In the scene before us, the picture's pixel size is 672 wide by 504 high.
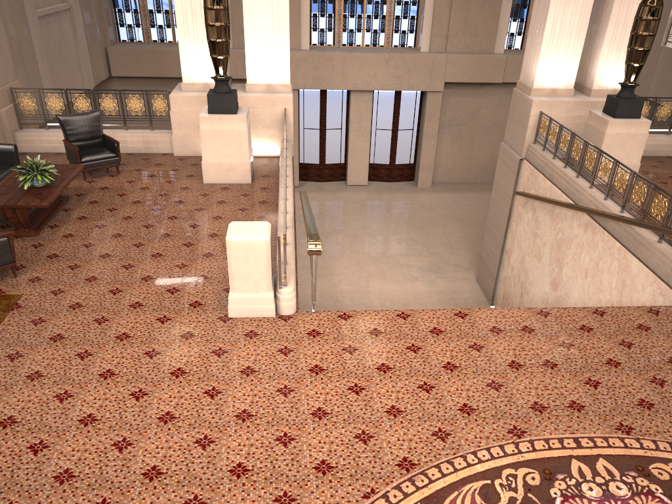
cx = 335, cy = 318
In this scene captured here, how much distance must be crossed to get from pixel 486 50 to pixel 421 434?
47.1 feet

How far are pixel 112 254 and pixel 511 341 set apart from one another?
4.40m

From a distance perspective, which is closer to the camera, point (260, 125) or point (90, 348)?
point (90, 348)

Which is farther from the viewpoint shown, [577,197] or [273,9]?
[273,9]

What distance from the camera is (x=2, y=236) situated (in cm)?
571

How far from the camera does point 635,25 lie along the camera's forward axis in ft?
26.5

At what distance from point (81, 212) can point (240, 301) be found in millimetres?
3399

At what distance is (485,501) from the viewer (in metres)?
3.72

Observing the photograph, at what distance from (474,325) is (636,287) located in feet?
8.60

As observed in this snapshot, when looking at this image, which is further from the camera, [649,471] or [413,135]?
[413,135]

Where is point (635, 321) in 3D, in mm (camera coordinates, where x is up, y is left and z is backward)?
(-34, -2902, -5602)

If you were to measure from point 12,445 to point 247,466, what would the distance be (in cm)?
165

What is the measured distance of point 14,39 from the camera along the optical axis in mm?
9881

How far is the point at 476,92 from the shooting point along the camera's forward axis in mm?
16451

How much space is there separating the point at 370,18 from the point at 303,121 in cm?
321

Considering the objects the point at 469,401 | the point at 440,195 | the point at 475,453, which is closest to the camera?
the point at 475,453

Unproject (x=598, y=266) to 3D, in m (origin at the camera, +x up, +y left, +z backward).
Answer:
(0.69, -3.46, -7.62)

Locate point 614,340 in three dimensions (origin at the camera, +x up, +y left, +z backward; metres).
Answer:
(-0.21, -2.56, -5.31)

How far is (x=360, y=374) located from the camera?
479 cm

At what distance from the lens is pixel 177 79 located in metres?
15.7

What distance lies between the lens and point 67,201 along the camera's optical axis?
25.6ft

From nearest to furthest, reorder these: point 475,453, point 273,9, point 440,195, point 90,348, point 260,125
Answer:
1. point 475,453
2. point 90,348
3. point 273,9
4. point 260,125
5. point 440,195

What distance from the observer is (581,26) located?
30.3 ft
